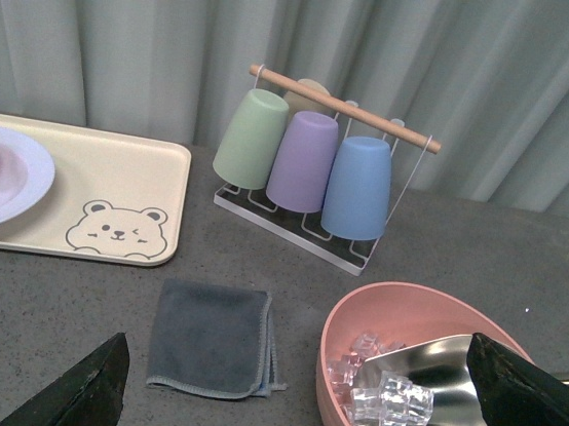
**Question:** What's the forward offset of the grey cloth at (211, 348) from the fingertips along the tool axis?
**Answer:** 0.225 m

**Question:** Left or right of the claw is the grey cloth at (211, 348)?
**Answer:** Left

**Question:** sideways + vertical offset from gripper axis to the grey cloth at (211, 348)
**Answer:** 0.053 m left and 0.214 m down

